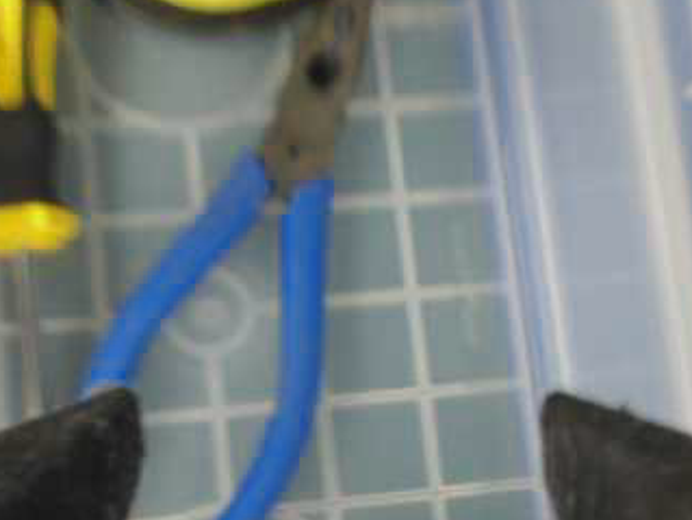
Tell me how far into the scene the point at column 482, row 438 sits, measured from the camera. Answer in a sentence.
That's 342 millimeters.
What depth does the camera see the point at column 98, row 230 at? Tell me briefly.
Maybe 353 millimeters.
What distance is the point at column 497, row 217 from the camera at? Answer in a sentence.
The depth is 360 millimeters.
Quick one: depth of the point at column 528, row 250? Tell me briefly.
Roughly 356 millimeters from the viewpoint.
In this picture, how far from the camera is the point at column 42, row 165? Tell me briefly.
331 millimeters.
